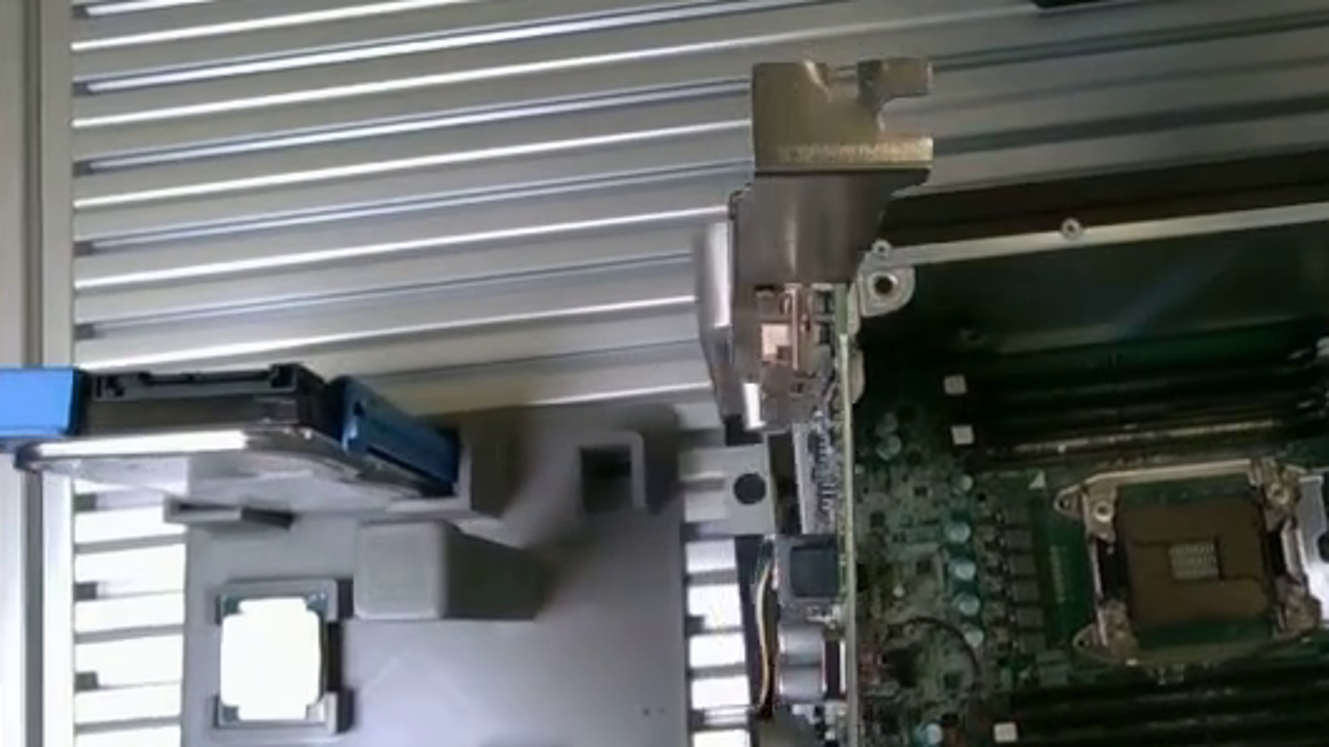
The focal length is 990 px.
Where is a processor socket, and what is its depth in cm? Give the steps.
Location: (1197, 540)
Endpoints: (1091, 572), (1301, 551)
Apparent size = √((1301 − 1091)² + (572 − 551)²) = 211 px
Physical size ≈ 8.0 cm
Depth = focal length × physical size / apparent size = 990 × 8.0 / 211 = 37.5 cm
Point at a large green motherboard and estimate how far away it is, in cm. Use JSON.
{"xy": [1192, 632], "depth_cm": 38.6}
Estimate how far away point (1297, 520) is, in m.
0.383
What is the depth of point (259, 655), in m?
0.411
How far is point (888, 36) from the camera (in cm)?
44.9
